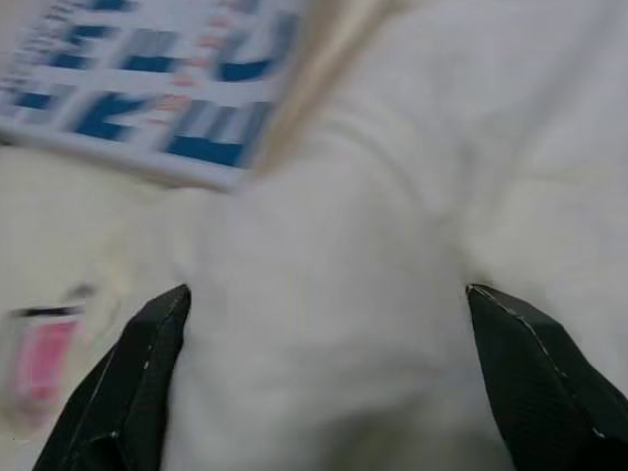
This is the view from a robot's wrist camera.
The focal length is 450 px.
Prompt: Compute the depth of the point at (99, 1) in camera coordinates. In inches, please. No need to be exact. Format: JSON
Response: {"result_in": 9}

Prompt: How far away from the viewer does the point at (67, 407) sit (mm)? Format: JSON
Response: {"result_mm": 69}

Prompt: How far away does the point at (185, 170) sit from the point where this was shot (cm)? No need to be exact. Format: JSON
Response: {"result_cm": 13}

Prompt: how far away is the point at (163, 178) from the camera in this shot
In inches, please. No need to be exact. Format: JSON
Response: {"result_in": 6}

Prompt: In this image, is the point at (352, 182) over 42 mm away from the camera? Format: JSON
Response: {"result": true}

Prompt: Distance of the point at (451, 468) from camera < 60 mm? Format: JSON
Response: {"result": false}

